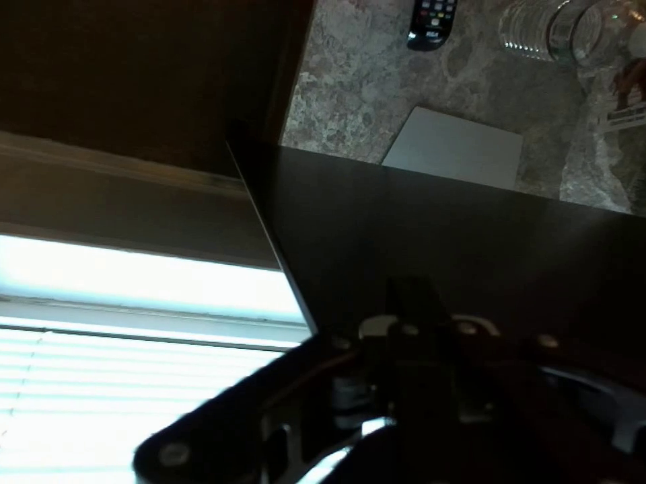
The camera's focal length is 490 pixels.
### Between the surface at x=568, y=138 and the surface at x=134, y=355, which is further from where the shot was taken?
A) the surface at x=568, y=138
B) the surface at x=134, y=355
A

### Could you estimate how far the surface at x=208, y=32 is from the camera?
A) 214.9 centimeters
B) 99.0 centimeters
B

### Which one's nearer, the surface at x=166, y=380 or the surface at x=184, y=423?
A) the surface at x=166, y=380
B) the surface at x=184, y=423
B

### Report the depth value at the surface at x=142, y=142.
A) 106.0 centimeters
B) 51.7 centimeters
A

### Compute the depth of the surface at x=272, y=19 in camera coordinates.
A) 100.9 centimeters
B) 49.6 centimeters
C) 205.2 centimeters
A

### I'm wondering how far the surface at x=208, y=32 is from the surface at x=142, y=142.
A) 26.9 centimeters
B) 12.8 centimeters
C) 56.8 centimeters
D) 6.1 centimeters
A

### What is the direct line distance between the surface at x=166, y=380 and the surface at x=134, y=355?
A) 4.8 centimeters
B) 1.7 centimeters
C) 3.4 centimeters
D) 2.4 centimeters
A

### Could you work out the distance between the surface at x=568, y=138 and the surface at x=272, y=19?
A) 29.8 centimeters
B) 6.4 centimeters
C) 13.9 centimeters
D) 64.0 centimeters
D

